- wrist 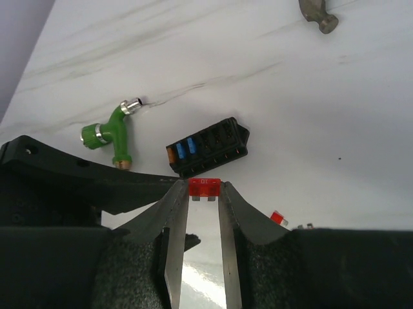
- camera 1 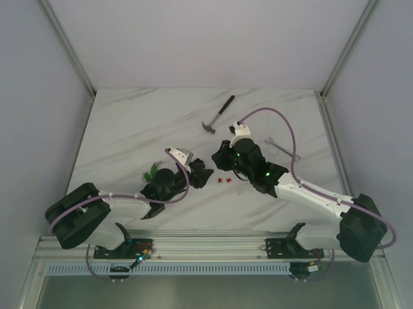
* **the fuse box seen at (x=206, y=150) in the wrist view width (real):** 1.9 in
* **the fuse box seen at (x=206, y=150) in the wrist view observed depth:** 11.7 in
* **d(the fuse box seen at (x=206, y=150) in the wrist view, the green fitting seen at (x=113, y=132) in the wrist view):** 6.4 in
